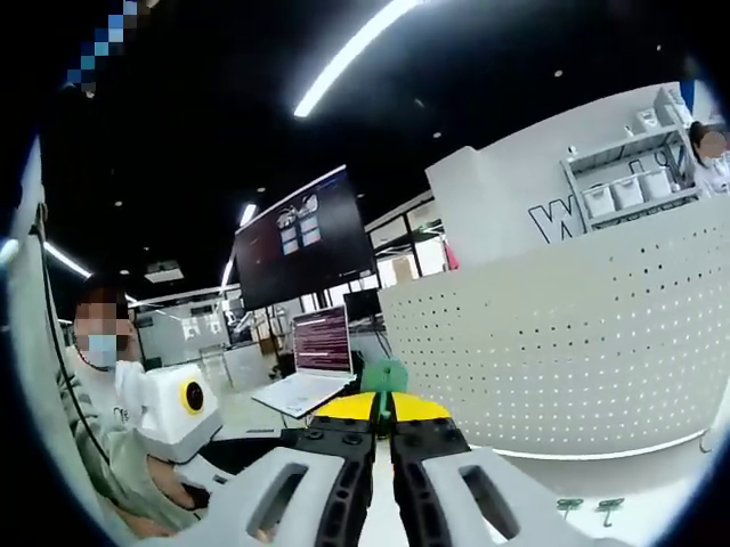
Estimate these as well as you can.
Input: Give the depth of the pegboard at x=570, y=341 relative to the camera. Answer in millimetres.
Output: 247mm
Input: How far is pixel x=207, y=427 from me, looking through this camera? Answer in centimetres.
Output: 12.1cm
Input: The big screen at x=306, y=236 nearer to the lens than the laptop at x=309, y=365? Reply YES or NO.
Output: YES
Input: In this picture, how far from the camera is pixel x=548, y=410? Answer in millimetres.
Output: 270mm
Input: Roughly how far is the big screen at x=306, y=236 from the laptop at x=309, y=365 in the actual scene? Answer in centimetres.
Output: 48.1cm
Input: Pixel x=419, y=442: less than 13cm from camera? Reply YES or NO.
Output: YES
